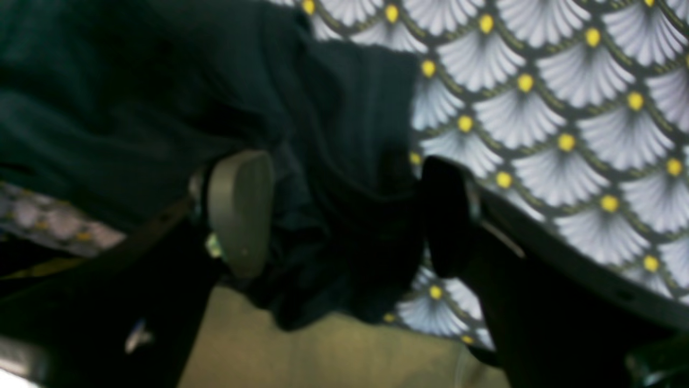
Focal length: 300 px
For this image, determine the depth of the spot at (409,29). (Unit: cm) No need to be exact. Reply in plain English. Maybe 13 centimetres.
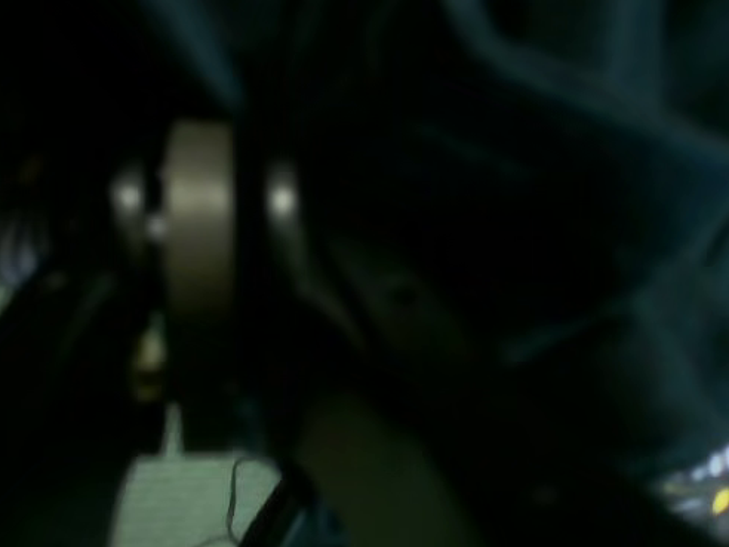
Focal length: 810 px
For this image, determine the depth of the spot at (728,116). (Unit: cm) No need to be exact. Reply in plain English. Maybe 14 centimetres.
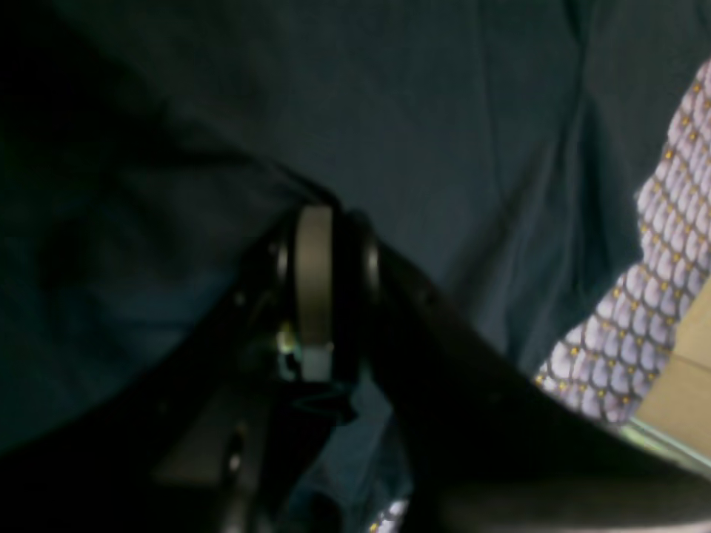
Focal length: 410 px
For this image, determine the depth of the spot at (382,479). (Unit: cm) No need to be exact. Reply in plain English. Maybe 21 centimetres.
